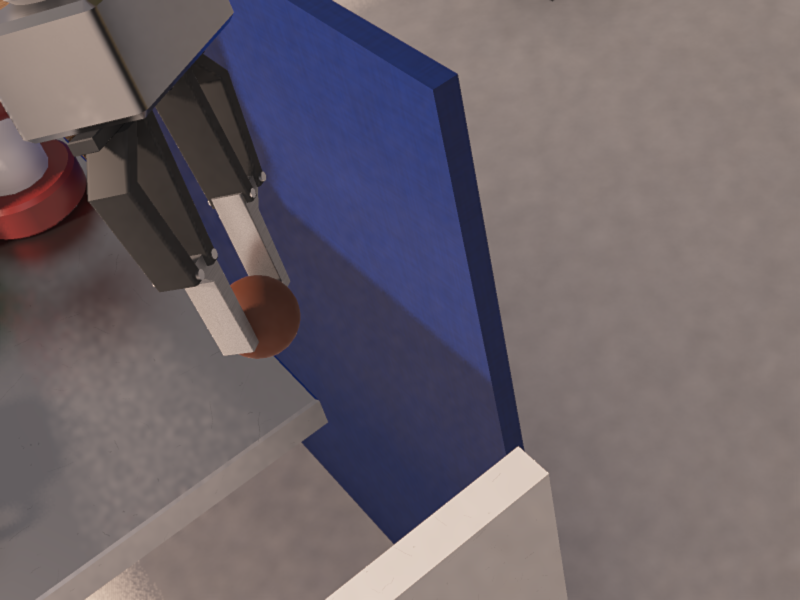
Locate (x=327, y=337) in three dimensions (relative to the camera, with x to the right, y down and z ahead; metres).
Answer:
(-0.084, 0.043, 1.195)

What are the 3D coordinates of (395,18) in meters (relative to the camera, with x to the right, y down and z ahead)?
(-0.012, -0.720, 2.636)

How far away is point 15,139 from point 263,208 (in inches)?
11.51

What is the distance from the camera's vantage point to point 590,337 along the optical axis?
182.3cm

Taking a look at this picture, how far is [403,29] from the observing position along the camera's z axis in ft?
8.514

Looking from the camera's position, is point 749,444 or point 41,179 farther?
point 749,444

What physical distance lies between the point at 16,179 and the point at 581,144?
58.59 inches

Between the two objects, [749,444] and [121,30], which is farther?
[749,444]

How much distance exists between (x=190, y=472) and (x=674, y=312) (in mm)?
1292

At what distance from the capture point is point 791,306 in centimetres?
178.6

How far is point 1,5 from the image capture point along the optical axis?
6.681 feet

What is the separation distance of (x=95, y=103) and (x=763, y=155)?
1882 millimetres

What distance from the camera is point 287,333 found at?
0.479 metres

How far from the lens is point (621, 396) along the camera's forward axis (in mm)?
1726

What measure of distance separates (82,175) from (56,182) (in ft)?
0.129

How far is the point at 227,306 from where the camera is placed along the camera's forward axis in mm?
450

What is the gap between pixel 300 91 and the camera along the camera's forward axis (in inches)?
31.70

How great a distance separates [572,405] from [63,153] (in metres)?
1.050

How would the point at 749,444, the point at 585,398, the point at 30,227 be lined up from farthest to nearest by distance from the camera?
the point at 585,398
the point at 749,444
the point at 30,227

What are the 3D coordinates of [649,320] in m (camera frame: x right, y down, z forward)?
(0.442, 0.036, 1.824)

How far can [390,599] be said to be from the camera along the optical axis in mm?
427

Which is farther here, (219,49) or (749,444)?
(749,444)

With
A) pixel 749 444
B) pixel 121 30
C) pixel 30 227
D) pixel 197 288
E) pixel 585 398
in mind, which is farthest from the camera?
pixel 585 398
